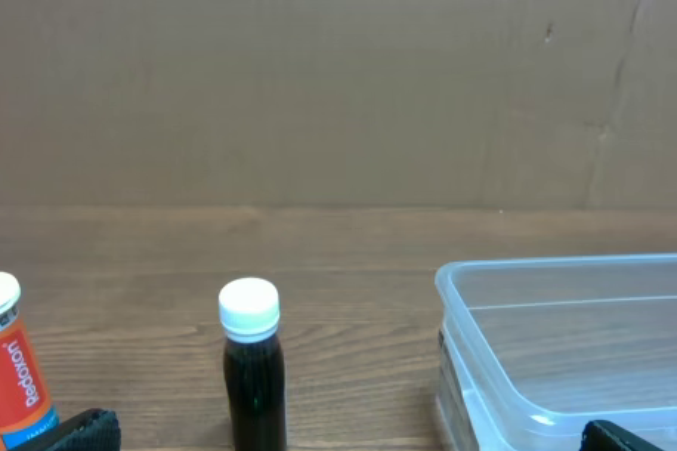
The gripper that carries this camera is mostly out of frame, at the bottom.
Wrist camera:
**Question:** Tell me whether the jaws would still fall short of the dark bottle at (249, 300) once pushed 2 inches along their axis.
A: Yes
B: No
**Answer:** A

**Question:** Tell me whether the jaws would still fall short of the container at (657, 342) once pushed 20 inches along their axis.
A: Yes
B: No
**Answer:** B

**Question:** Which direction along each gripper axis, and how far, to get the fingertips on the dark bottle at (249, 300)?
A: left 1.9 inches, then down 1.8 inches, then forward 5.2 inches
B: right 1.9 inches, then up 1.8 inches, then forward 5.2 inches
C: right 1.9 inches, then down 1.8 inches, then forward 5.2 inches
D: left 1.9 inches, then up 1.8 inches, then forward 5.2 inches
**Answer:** A

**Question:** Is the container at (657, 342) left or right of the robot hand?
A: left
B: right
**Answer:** B

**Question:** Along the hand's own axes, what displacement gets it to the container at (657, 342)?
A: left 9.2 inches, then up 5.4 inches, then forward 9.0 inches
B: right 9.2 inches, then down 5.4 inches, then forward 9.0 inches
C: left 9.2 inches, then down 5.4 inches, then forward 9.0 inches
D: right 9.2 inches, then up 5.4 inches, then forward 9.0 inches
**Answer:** B

